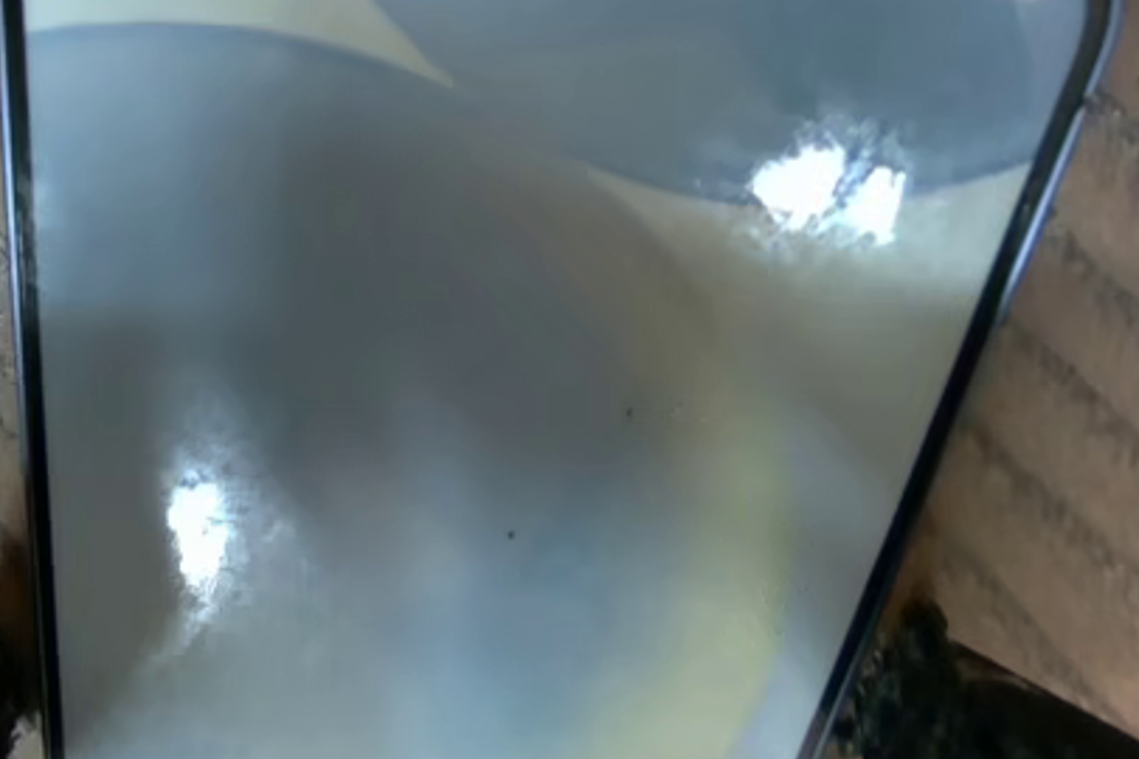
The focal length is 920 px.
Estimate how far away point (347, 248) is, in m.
0.075
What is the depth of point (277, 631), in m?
0.090
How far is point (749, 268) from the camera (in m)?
0.075
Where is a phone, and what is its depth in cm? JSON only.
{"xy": [538, 144], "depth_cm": 7.1}
